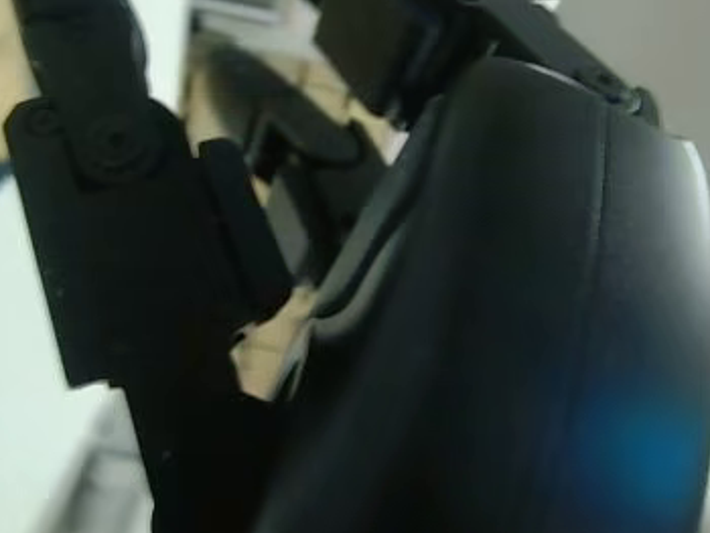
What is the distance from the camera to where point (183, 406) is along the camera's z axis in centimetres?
7.1

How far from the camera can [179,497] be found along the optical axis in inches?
2.70

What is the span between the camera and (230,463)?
0.070 metres

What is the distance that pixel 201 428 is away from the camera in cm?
7.0

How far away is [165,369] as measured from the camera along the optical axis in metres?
0.071
